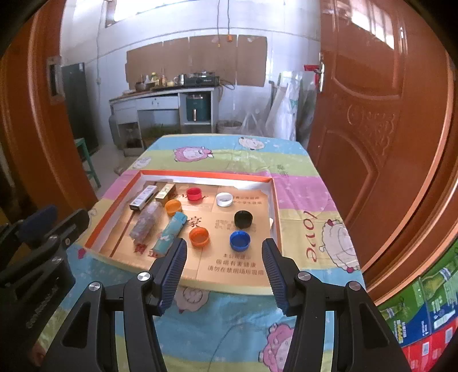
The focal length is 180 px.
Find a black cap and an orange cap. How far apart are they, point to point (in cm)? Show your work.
Black cap: at (242, 219), depth ≈ 28.5 cm
Orange cap: at (199, 237), depth ≈ 26.8 cm
Gap across the image ≈ 7.3 cm
Depth gap = 28.5 - 26.8 = 1.7 cm
Distance = √(gap across the image² + depth gap²) = √(7.3² + 1.7²) = 7.5 cm
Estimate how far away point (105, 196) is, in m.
0.35
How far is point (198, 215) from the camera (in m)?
0.30
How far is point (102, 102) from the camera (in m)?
1.93
